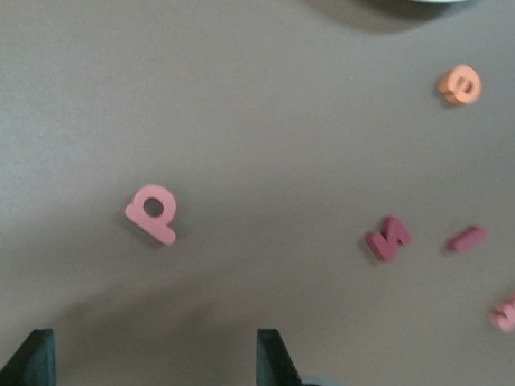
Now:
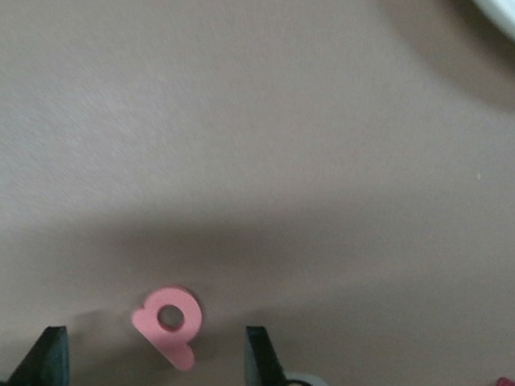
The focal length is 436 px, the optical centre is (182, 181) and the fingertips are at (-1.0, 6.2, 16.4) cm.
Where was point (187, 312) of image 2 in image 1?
[165, 202]
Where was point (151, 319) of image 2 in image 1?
[139, 209]
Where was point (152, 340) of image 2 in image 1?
[142, 225]
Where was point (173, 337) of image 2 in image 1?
[156, 221]
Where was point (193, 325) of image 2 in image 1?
[170, 212]
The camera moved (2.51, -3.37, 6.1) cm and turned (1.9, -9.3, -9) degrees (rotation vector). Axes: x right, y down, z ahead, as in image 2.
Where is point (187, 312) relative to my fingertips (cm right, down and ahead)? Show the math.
Match in image 1: (165, 202)
Lens distortion: small
With the camera's turn undone = (165, 202) rotated by (-1.9, 9.3, 9) degrees = (232, 219)
Shift in y = 219 - 312 = -93 px
Pixels from centre = 219 - 181 = 38 px
Depth = (focal length · move down - pixels from centre · move ahead) / shift = (436 · (-3.37) - 38 · 6.1) / (-93) = (-1469.32 - 231.8) / (-93) = -1701.12 / (-93) = 18.3 cm
Right of the camera = (x - centre x) · depth / focal length = (187 - 182) · 18.3 / 436 = 0.2 cm
Down from the camera = (y - centre y) · depth / focal length = (312 - 181) · 18.3 / 436 = 5.5 cm
Offset = (right, down, depth) - fingertips = (0.2, 5.5, 18.3) - (-1.0, 6.2, 16.4) = (1.2, -0.7, 1.9) cm
Would closing now pinch that exact spot? no
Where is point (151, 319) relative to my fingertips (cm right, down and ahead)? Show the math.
Match in image 1: (139, 209)
Lens distortion: small
With the camera's turn undone = (139, 209) rotated by (-1.9, 9.3, 9) degrees = (205, 222)
Shift in y = 222 - 319 = -97 px
Pixels from centre = 222 - 181 = 41 px
Depth = (focal length · move down - pixels from centre · move ahead) / shift = (436 · (-3.37) - 41 · 6.1) / (-97) = (-1469.32 - 250.1) / (-97) = -1719.42 / (-97) = 17.7 cm
Right of the camera = (x - centre x) · depth / focal length = (151 - 182) · 17.7 / 436 = -1.3 cm
Down from the camera = (y - centre y) · depth / focal length = (319 - 181) · 17.7 / 436 = 5.6 cm
Offset = (right, down, depth) - fingertips = (-1.3, 5.6, 17.7) - (-1.0, 6.2, 16.4) = (-0.3, -0.6, 1.3) cm
Would closing now pinch that exact spot? maybe
